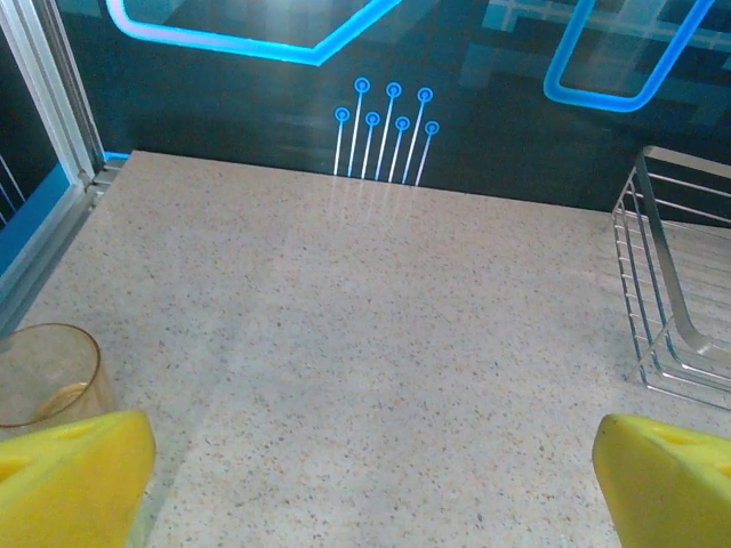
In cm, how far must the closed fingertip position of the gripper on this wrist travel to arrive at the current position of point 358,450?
28.0

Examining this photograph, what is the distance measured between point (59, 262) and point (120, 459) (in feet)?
1.456

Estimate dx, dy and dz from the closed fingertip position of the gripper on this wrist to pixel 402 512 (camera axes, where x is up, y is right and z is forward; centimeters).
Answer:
(-14.2, 2.6, 23.3)

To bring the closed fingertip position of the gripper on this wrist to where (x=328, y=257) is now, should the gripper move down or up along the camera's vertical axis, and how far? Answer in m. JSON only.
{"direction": "up", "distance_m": 0.052}

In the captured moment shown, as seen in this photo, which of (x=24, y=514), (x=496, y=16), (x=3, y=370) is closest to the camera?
(x=24, y=514)

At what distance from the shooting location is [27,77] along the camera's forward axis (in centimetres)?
46.2

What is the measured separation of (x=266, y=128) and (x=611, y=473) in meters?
0.535

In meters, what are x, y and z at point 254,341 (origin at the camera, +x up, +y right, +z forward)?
(-0.062, -0.101, 0.404)

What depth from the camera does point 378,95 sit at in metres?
0.514

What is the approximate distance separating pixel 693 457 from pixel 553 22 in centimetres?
50.2

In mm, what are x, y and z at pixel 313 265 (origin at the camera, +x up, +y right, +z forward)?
(9, -56, 478)

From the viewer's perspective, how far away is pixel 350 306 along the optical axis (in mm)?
447

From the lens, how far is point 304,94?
1.687ft

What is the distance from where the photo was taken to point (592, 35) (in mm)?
464

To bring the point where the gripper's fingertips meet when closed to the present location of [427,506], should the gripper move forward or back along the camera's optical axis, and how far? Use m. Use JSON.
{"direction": "forward", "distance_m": 0.239}

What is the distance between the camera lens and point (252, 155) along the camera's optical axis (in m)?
0.573

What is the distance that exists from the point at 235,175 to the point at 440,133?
0.261 metres

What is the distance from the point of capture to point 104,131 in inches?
21.68

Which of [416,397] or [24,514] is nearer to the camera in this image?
[24,514]

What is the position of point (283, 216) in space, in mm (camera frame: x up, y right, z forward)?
(67, -96, 523)

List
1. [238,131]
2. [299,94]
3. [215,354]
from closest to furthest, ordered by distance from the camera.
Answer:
[215,354], [299,94], [238,131]

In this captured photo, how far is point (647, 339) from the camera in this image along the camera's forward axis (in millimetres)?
476

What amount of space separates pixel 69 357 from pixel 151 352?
0.220 ft

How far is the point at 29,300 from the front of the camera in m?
0.408

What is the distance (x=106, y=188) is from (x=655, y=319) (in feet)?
2.169

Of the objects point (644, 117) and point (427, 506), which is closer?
point (427, 506)

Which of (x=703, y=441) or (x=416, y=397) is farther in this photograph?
(x=416, y=397)
